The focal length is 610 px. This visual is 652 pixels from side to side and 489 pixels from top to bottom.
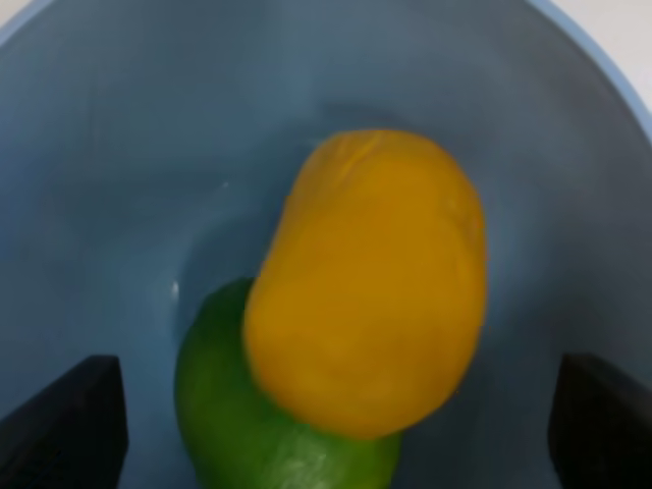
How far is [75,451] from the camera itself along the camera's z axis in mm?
100

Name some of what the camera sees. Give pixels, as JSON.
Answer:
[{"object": "bowl", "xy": [123, 154]}, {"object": "lime", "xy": [220, 392]}, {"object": "mango", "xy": [367, 280]}]

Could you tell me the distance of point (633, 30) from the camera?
23.5cm

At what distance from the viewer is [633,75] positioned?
234 millimetres

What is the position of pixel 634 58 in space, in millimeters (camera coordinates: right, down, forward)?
(117, -72, 234)

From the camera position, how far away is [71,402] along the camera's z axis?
98 millimetres

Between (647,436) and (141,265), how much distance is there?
0.180 meters

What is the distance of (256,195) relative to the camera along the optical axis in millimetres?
230

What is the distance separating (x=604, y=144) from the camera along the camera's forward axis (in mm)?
141

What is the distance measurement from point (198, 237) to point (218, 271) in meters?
0.015

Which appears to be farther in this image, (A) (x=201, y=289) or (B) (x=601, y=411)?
(A) (x=201, y=289)

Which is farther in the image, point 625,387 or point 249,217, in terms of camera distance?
point 249,217

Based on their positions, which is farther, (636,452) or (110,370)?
(110,370)

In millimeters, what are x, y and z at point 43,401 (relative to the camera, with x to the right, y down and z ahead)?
(-44, 24, 97)

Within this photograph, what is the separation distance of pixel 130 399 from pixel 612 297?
0.161 metres

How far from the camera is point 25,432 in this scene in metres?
0.089

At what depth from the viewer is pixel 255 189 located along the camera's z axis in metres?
0.229

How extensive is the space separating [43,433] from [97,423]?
0.018m
